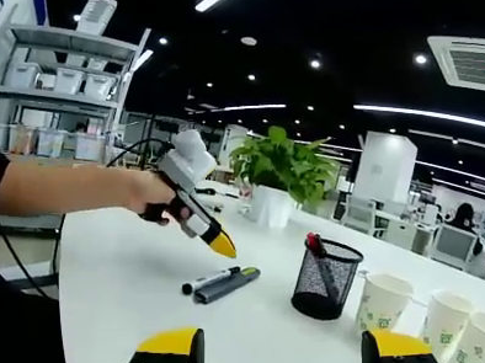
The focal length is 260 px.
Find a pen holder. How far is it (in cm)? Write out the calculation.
Location: (326, 275)
Endpoints: (300, 272), (349, 288)
Size in pixels = √((349 − 300)² + (288 − 272)²) = 52 px
Real size ≈ 7.3 cm
Depth = focal length × real size ÷ size in pixels = 260 × 7.3 ÷ 52 = 36.5 cm
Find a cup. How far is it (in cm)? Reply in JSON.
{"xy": [387, 295], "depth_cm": 28.5}
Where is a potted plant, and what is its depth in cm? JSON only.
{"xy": [286, 172], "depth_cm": 79.0}
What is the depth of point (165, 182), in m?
0.352
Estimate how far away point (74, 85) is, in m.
1.555
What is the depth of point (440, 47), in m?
1.639
